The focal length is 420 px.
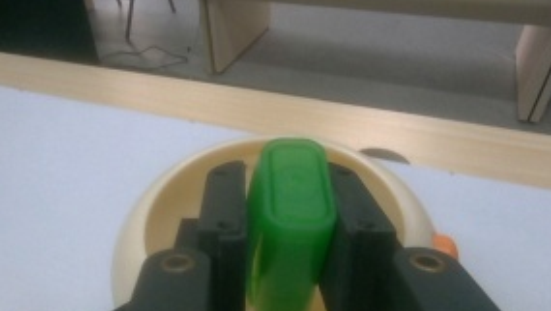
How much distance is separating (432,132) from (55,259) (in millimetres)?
297

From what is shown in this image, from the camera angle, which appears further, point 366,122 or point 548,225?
point 366,122

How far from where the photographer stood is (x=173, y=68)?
1.813 meters

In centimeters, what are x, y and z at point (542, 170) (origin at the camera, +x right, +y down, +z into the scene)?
(19.1, 1.1, 31.8)

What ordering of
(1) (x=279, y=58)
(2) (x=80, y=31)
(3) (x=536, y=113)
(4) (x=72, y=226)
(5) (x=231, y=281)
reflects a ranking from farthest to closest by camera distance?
(1) (x=279, y=58) > (3) (x=536, y=113) > (2) (x=80, y=31) > (4) (x=72, y=226) > (5) (x=231, y=281)

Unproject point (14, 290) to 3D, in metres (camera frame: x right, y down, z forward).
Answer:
(-0.146, 0.076, 0.221)

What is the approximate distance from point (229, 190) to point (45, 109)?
0.345 m

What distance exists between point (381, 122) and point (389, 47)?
168.4 cm

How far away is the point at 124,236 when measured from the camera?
4.91 inches

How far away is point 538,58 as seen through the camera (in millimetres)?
1410

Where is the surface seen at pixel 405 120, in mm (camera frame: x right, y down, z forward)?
(110, -30, 372)

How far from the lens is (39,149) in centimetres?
32.1

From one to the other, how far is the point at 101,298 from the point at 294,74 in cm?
160.4

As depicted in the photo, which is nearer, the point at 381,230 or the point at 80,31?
the point at 381,230

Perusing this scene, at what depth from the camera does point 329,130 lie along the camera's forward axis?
36.1 centimetres

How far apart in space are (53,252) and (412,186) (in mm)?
232

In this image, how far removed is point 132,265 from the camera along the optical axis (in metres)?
0.092

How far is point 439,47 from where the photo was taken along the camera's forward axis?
1.924 meters

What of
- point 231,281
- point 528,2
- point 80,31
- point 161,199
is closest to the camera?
point 231,281

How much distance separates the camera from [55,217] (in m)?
0.265

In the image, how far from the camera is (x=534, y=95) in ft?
4.731

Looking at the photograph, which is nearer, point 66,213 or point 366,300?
point 366,300

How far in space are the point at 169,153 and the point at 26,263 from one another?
0.123 metres
